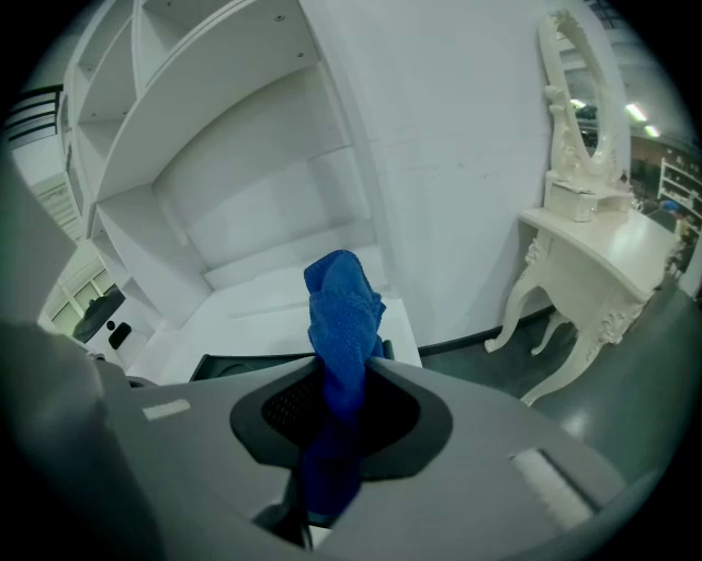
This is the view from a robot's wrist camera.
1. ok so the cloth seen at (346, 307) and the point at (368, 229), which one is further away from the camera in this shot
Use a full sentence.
Out of the cloth seen at (346, 307) and the point at (368, 229), the one further from the camera is the point at (368, 229).
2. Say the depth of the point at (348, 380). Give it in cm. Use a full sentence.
The z-distance from the camera to the point at (348, 380) is 8.0 cm.
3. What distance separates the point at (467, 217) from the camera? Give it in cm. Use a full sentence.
The point at (467, 217) has a depth from the camera of 43.5 cm.
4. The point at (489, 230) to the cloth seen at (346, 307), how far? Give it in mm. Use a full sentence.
The point at (489, 230) and the cloth seen at (346, 307) are 614 mm apart.
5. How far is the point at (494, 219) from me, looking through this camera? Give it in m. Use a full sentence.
The point at (494, 219) has a depth from the camera of 0.425 m.
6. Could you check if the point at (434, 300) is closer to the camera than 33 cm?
No
